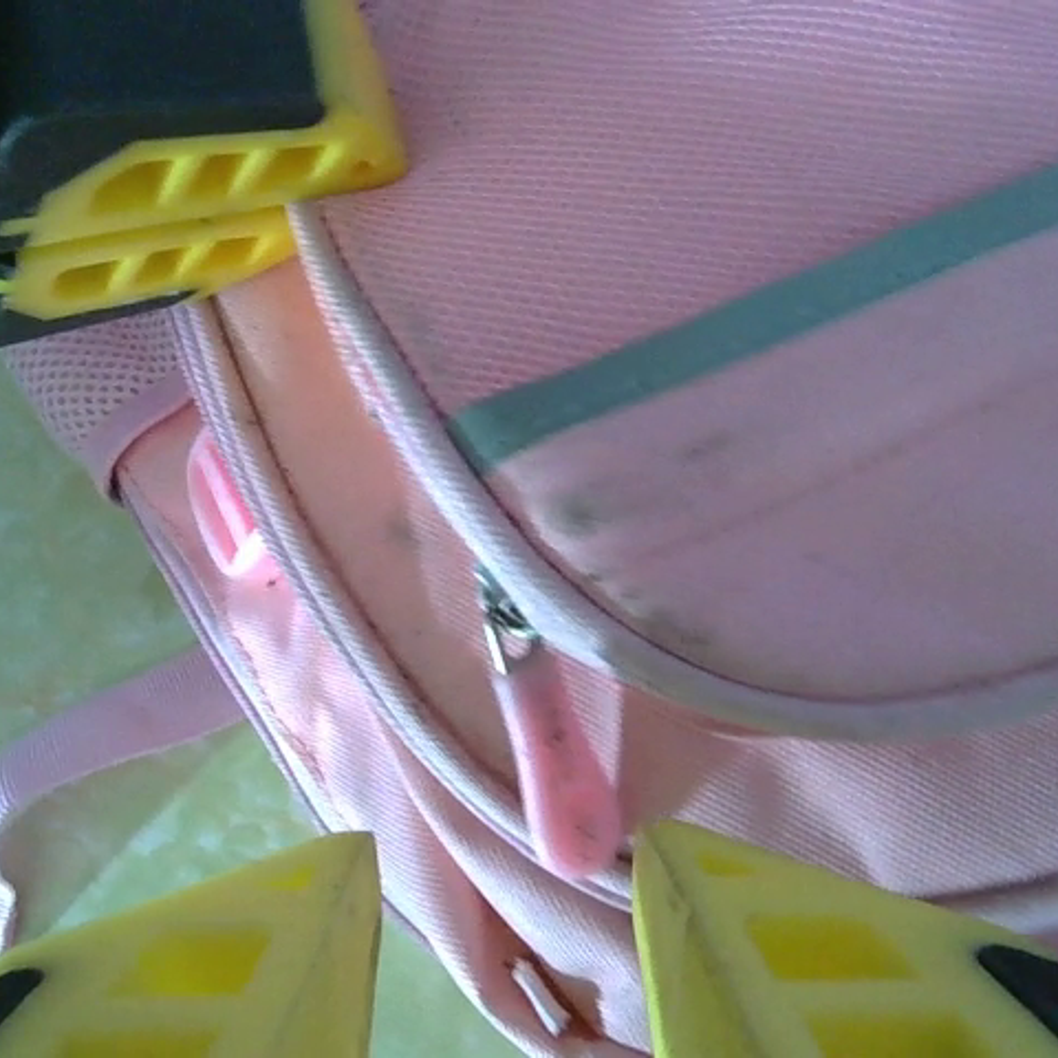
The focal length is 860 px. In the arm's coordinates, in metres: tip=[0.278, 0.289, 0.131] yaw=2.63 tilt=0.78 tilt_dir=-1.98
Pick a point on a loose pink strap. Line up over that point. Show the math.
Loose pink strap: pixel (42, 772)
Spot straight below the gripper: (527, 859)
Error right in the image ≈ -0.122 m
Error up in the image ≈ 0.019 m
Image right, in the arm's axes = (cos(yaw), sin(yaw)) = (cos(2.63), sin(2.63)) = (-0.872, 0.490)
Image up, in the arm's axes = (-sin(yaw), cos(yaw)) = (-0.490, -0.872)
Move = error right · image right + error up · image up = -0.122 · (-0.872, 0.490) + 0.019 · (-0.490, -0.872) = (0.097, -0.076) m
Goal = tip + move = (0.278, 0.289) + (0.097, -0.076) = (0.375, 0.213) m
Distance to move = √(0.097² + (-0.076)²) = 0.123 m
Lined up before the move (within 0.02 m)? 0.123 ≥ 0.02, so no
